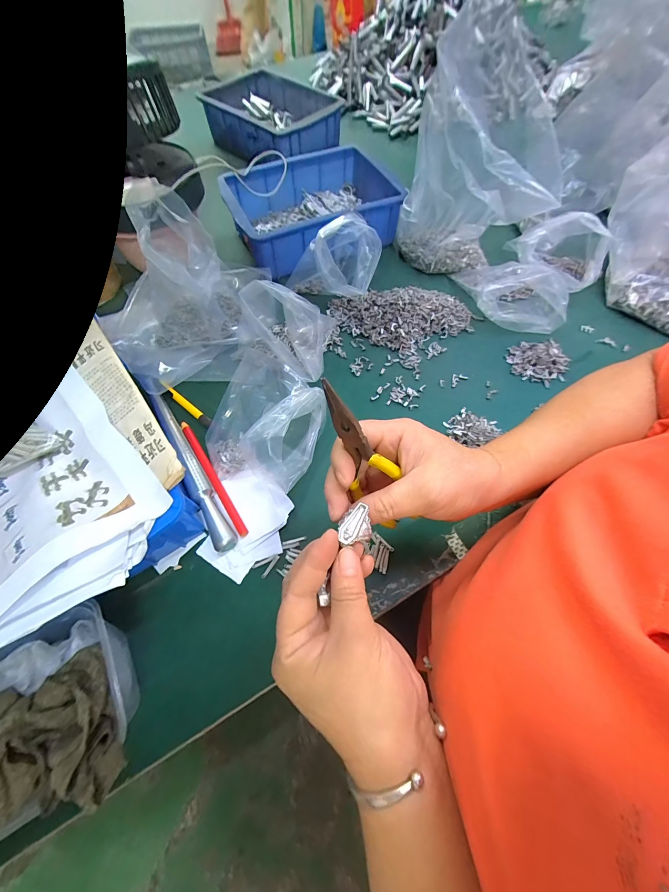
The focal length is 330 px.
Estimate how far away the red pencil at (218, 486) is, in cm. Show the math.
Edges: (182, 422), (245, 536)
True size across the line of sight ≈ 13.9 cm
Size in the image = √((245 − 182)² + (536 − 422)²) = 130 px
Depth = focal length × true size / size in the image = 330 × 13.9 / 130 = 35.3 cm
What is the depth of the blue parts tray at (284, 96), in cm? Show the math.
Edges: (209, 130), (342, 102)
True size across the line of sight ≈ 27.1 cm
Size in the image = √((342 − 209)² + (130 − 102)²) = 136 px
Depth = focal length × true size / size in the image = 330 × 27.1 / 136 = 65.8 cm
